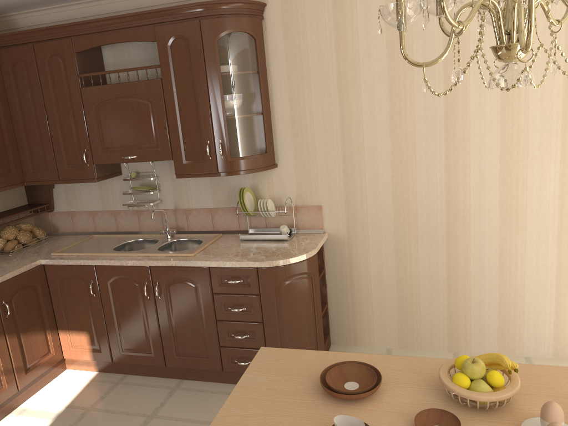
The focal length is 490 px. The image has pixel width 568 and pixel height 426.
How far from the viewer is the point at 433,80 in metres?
2.89

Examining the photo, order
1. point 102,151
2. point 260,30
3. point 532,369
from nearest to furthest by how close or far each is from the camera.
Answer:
point 532,369 → point 260,30 → point 102,151

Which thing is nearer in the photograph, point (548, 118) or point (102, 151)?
point (548, 118)

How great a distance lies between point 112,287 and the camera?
3179mm

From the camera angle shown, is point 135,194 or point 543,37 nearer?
point 543,37

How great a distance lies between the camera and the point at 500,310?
122 inches

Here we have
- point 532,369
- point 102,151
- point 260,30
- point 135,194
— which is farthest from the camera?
point 135,194

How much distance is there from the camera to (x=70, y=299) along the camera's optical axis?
330 cm

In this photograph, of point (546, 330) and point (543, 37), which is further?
point (546, 330)

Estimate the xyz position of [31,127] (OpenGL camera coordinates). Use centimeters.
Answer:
(-175, 59, -341)

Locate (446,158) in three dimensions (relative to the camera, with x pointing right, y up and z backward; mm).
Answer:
(983, 327, -2971)

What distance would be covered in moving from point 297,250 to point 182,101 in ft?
3.81

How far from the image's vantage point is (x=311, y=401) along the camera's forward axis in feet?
5.21

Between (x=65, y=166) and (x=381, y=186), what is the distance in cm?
216

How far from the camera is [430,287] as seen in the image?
319 centimetres

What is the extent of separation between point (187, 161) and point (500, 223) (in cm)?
197

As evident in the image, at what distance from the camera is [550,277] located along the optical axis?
9.74ft

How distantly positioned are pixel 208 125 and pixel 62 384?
78.5 inches

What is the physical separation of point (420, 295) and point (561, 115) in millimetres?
1353

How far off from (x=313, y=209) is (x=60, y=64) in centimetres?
191

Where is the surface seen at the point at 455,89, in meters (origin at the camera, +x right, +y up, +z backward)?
(1.00, 0.72, -2.86)

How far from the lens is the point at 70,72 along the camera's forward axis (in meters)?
3.21

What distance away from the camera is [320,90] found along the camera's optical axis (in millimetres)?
3086
